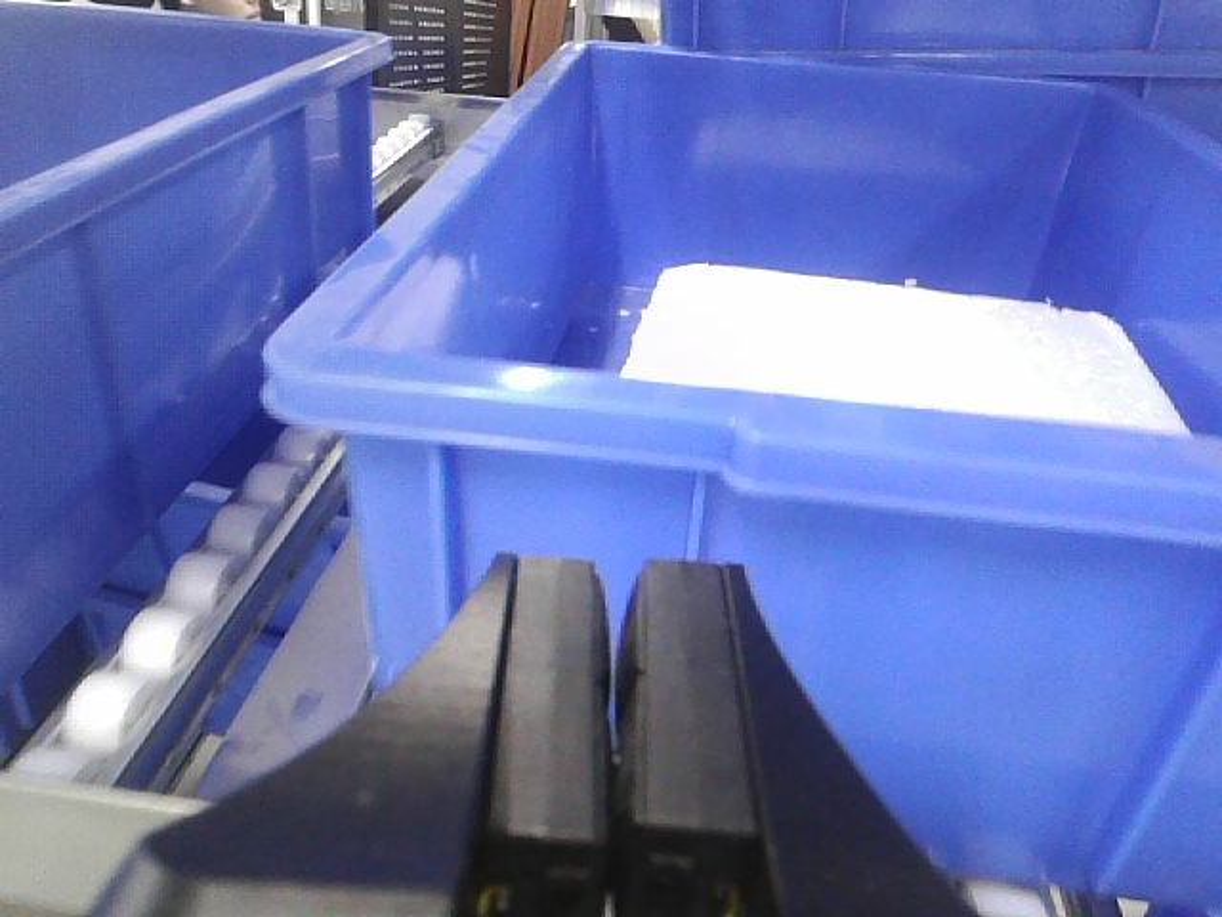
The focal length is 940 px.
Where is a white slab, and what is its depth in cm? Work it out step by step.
Location: (898, 344)
Edge pixels: (639, 317), (1150, 369)
Size in the image = sqrt((1150 - 639)^2 + (369 - 317)^2) = 514 px
Physical size: about 23.5 cm
Distance = focal length * physical size / size in the image = 940 * 23.5 / 514 = 43.0 cm
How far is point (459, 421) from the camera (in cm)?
21.1
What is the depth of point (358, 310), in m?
0.248
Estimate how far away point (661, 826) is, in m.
0.073
